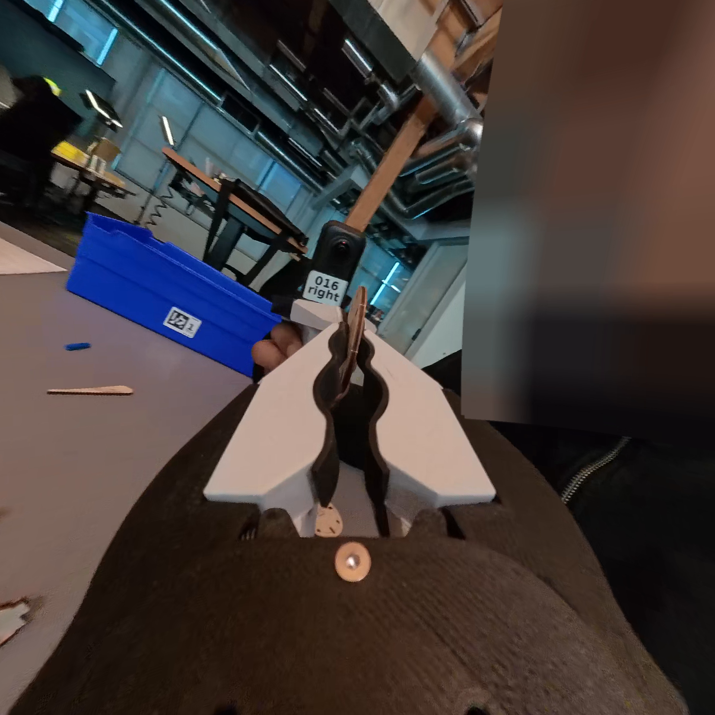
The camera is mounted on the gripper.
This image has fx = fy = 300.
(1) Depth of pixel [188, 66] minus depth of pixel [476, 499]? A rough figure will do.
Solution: That's about 445 cm.
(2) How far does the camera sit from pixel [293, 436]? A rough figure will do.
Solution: 8 cm or so.
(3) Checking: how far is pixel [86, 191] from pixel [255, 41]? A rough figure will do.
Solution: Roughly 276 cm.
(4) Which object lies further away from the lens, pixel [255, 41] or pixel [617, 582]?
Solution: Pixel [255, 41], I'd say.
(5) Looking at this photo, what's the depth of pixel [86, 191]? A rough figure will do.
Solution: Roughly 383 cm from the viewpoint.
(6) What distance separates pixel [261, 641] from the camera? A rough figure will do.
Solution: I'd estimate 4 cm.
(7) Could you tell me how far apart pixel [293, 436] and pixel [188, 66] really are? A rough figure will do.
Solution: About 673 cm.
